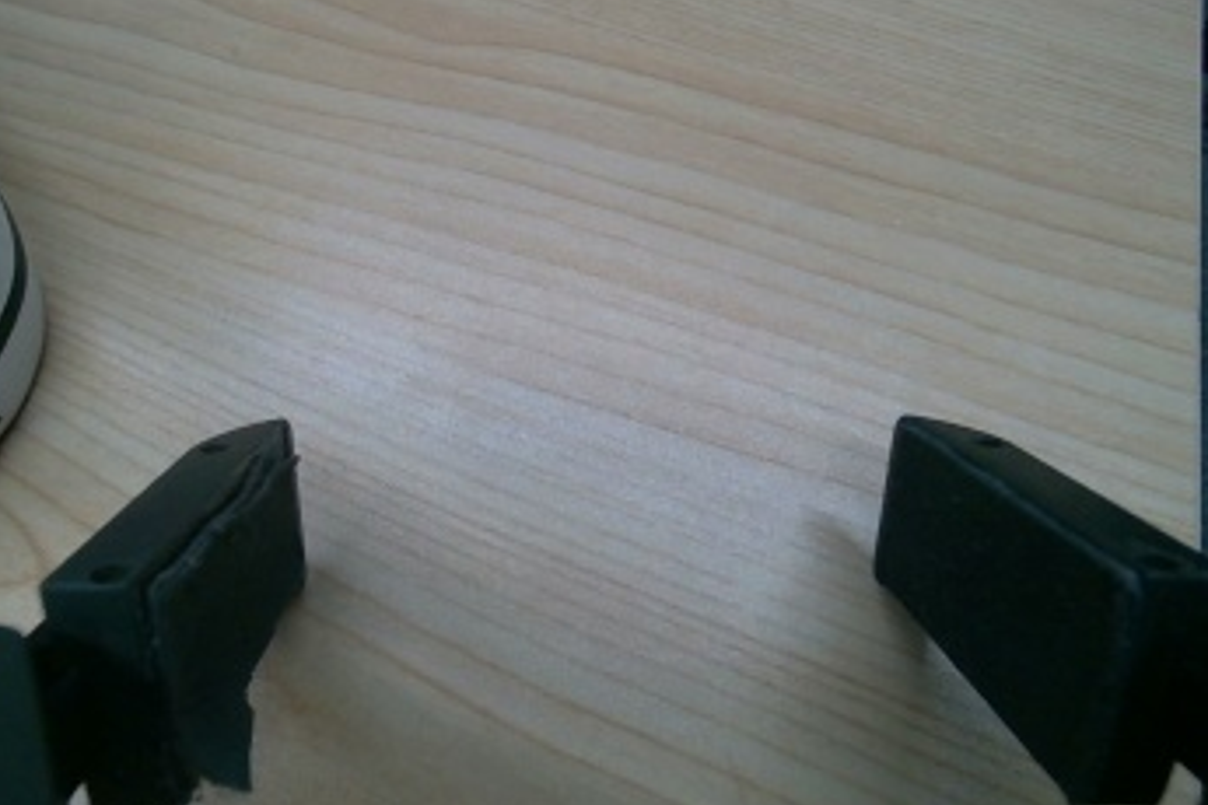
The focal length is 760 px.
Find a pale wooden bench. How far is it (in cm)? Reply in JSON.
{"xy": [628, 250], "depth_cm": 13.2}
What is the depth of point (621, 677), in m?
0.098
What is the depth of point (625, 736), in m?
0.094
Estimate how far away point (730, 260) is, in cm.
13.2
